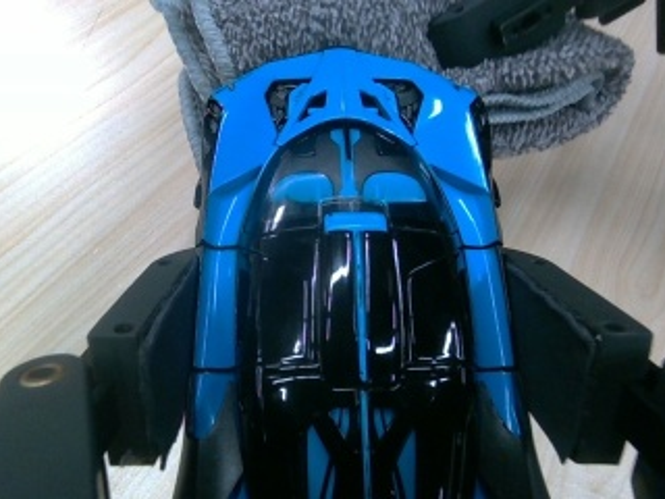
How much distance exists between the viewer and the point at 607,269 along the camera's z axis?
0.228m

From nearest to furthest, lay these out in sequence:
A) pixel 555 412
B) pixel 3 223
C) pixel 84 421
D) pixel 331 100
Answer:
1. pixel 84 421
2. pixel 555 412
3. pixel 331 100
4. pixel 3 223

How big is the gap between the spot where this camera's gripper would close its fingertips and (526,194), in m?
0.169

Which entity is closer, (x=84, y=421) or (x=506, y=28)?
(x=84, y=421)

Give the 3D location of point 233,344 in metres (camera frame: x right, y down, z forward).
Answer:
(-0.018, 0.017, 0.082)

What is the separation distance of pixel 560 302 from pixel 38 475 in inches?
2.93

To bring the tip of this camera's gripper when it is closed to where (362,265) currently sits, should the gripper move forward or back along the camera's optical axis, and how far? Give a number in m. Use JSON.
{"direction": "back", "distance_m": 0.031}

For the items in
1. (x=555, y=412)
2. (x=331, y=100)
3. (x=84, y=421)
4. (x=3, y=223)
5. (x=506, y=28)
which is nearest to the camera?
(x=84, y=421)

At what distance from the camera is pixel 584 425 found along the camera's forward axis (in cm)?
6.8

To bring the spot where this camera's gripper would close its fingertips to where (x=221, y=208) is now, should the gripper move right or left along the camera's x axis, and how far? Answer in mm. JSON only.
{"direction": "left", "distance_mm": 24}

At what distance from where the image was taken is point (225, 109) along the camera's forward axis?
9.6 cm

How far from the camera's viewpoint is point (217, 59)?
13.1cm

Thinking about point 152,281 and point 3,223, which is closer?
point 152,281

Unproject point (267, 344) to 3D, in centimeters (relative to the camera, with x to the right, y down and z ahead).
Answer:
(-1.2, 1.7, 8.1)

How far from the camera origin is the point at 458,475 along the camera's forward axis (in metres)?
0.079

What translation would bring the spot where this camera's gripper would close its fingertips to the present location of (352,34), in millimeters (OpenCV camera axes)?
(3, -71, 20)

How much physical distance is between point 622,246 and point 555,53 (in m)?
0.137

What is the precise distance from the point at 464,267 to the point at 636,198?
0.220m

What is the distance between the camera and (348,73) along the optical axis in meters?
0.103

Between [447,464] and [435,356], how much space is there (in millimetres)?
18

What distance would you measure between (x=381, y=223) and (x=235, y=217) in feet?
0.092

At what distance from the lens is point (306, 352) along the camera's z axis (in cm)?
8.0

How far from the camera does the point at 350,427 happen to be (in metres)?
0.077

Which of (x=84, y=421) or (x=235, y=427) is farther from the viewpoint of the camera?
(x=235, y=427)

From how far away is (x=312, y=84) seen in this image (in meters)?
0.101

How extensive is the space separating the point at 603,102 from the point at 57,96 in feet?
0.834

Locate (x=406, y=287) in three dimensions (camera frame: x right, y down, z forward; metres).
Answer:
(0.013, 0.007, 0.084)
